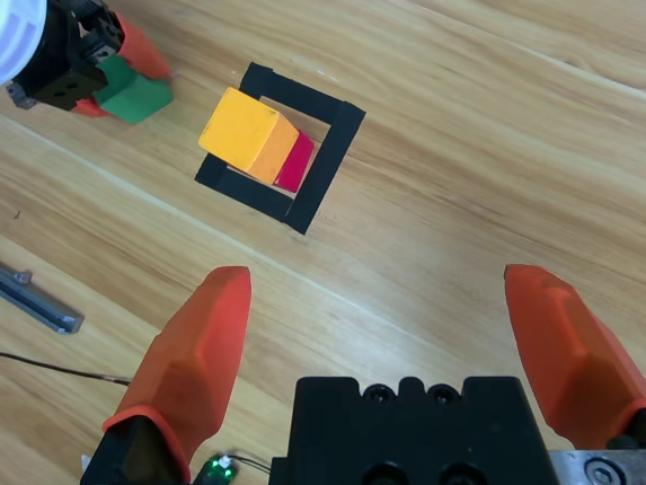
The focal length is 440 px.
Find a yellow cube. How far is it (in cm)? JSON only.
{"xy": [249, 134], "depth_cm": 25.7}
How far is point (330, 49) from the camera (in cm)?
33.5
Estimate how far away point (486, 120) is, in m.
0.313
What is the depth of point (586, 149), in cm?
30.1
